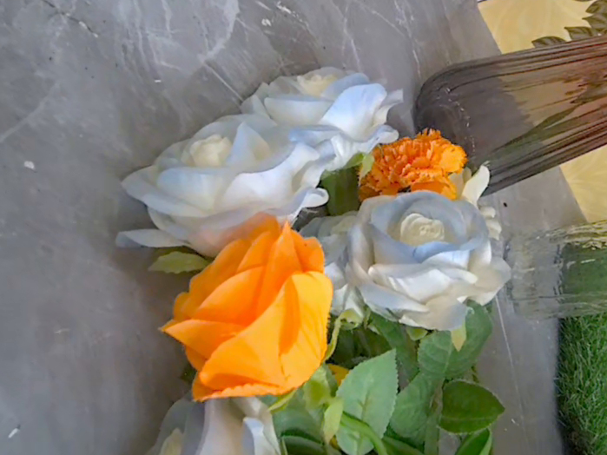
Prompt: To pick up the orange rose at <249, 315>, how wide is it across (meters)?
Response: approximately 0.06m

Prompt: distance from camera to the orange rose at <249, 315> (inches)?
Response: approximately 8in

